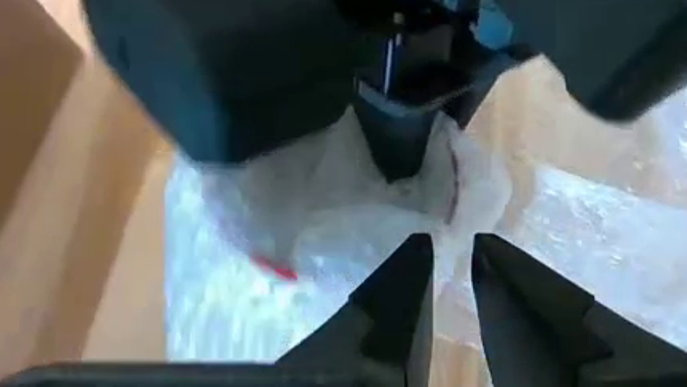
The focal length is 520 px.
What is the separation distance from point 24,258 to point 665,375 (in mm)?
306

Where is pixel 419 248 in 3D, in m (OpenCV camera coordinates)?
(0.014, 0.010, 0.095)

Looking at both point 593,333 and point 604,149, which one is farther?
point 604,149

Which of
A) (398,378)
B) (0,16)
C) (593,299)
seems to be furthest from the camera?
(0,16)

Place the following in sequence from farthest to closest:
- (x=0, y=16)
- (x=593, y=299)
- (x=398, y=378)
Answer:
(x=0, y=16) → (x=593, y=299) → (x=398, y=378)

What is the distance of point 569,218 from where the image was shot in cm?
27.7

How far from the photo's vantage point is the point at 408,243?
0.098 m

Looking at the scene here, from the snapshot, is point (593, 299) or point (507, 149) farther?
point (507, 149)

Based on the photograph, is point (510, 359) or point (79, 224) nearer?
point (510, 359)

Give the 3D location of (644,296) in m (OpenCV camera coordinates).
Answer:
(0.163, 0.056, 0.264)

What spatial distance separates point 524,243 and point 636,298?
0.067 meters

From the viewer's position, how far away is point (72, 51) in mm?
305

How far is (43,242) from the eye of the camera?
0.285 meters

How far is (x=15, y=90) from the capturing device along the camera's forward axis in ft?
0.892

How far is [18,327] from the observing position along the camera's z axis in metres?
0.274

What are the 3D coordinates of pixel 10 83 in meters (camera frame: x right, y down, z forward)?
(-0.160, -0.053, 0.267)

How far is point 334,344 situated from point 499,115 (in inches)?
10.22

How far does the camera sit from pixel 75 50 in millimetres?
307

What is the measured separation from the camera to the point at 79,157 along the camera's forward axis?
29.8 centimetres

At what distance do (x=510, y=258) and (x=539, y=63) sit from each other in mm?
253

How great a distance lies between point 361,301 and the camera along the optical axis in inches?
2.89

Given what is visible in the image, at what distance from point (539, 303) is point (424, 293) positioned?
1.7 cm

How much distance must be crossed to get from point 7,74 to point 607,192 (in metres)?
0.317
